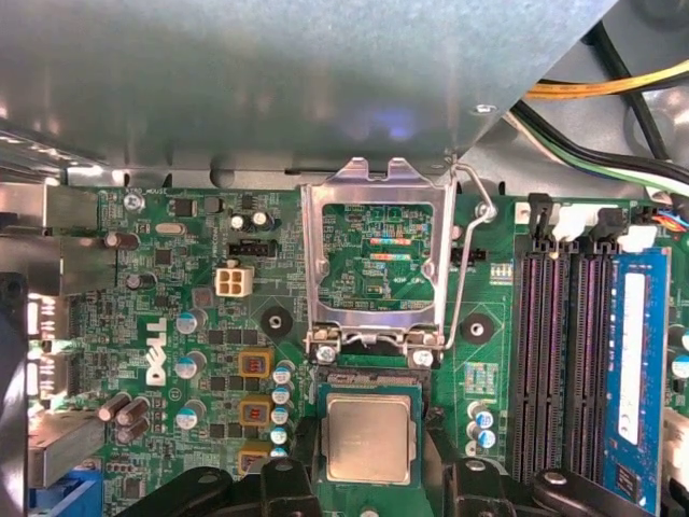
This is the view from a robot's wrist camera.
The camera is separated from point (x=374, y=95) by 8.4 cm.
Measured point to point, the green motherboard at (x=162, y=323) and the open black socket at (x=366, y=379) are 8.1 cm apart.
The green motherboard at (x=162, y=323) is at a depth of 16.3 cm.
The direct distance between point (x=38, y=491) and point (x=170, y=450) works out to 4.6 cm.
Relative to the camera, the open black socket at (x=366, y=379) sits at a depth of 15.6 cm.
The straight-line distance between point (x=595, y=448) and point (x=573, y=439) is 0.8 cm.
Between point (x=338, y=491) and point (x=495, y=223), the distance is 11.6 cm.
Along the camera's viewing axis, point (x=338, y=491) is 16.0 cm out.
